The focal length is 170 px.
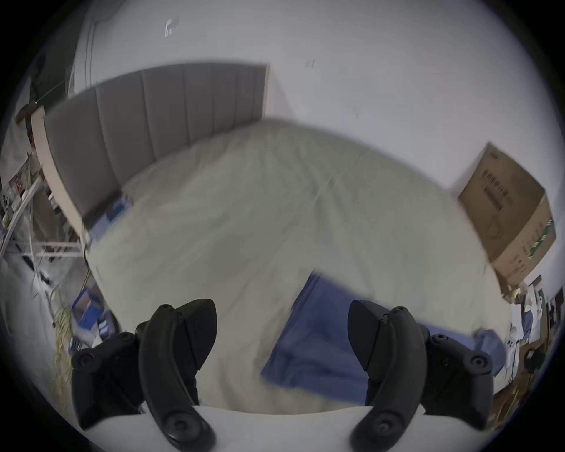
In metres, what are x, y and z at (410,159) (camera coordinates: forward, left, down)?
(0.802, -0.811, -0.430)

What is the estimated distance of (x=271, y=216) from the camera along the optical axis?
0.355 meters

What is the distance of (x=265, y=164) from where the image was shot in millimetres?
504

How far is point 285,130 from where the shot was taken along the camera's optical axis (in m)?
0.794

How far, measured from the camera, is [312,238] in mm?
327

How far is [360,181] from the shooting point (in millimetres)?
515

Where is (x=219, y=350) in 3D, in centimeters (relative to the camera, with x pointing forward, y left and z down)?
(17.7, 8.7, 16.8)

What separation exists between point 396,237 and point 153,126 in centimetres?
80.2

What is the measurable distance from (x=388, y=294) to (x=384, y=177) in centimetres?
51.6

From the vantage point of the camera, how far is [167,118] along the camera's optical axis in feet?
1.350

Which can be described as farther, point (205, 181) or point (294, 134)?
point (294, 134)

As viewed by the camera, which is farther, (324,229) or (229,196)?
(229,196)

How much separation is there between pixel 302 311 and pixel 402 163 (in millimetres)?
1034

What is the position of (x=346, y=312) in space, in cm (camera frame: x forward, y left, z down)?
(23.3, -10.1, 13.7)

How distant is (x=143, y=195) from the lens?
0.357 meters

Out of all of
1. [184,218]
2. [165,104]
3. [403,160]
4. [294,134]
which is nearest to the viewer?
[184,218]

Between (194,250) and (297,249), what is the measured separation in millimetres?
192

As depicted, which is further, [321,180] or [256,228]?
[321,180]

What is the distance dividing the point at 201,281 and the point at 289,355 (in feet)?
0.575

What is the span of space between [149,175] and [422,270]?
830mm

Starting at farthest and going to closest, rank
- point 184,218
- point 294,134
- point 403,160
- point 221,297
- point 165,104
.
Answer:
point 403,160
point 294,134
point 165,104
point 184,218
point 221,297

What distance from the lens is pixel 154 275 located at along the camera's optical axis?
228 mm

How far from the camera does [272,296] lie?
0.796 ft
